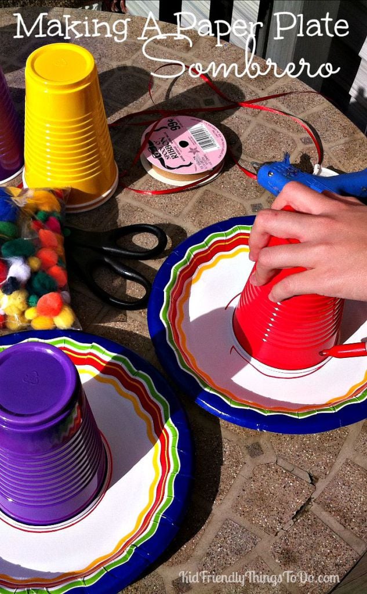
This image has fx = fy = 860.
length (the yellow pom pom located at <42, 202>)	2.7 cm.
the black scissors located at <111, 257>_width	7.8 cm.
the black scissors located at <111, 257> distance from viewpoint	70.4 cm.
